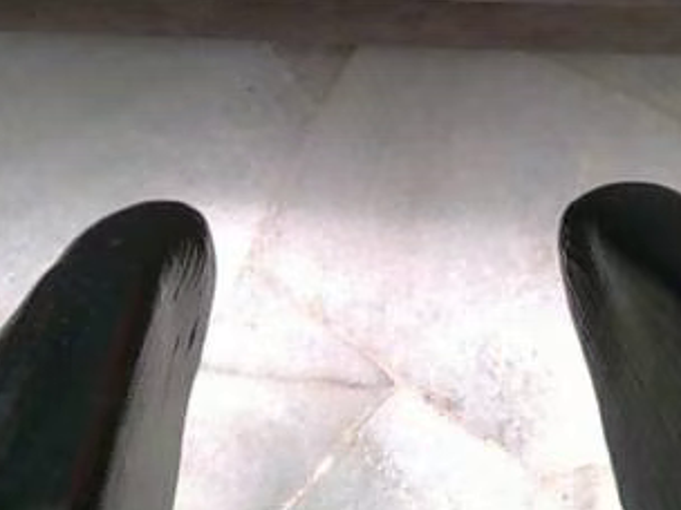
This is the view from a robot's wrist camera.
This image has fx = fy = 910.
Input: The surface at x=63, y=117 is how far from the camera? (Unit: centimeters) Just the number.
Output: 69.5
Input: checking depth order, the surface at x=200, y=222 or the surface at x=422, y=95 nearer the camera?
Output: surface at x=200, y=222
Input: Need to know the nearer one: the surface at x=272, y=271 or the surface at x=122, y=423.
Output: surface at x=122, y=423
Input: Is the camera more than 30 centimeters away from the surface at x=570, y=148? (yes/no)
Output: yes
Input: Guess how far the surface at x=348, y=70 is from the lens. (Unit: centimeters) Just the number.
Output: 69.9
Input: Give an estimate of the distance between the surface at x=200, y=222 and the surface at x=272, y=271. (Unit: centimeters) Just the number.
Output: 58.7
